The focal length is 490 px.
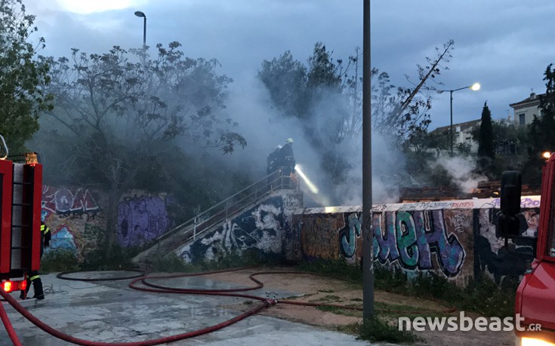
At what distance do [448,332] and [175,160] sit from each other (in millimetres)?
14980

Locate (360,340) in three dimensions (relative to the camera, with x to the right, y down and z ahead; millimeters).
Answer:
(1265, 2553, 7398)

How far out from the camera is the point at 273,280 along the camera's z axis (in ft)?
46.3

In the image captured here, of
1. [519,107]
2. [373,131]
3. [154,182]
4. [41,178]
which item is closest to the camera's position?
[41,178]

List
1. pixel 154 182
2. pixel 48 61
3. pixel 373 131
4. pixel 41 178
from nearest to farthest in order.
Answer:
pixel 41 178 < pixel 48 61 < pixel 154 182 < pixel 373 131

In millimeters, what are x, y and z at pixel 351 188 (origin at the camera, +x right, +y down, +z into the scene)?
(3478, 710, 22828)

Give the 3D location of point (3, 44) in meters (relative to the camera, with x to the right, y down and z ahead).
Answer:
(-8.00, -3.75, 14.18)

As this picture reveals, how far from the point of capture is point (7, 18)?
14258 mm

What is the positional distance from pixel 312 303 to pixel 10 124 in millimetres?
9511

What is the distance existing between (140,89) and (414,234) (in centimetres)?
1243

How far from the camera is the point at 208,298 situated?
1110cm

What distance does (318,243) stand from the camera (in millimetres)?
16562

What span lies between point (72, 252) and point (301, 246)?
28.0ft

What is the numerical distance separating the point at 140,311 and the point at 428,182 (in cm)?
1881

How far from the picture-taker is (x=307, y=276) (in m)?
15.2

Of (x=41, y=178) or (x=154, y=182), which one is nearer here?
(x=41, y=178)

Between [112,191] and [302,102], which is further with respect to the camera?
[302,102]

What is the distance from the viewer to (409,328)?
8211 millimetres

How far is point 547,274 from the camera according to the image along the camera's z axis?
3.68m

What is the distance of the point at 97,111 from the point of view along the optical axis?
18266mm

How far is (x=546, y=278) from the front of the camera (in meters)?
3.59

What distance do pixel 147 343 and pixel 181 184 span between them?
1506cm

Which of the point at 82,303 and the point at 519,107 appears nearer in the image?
the point at 82,303
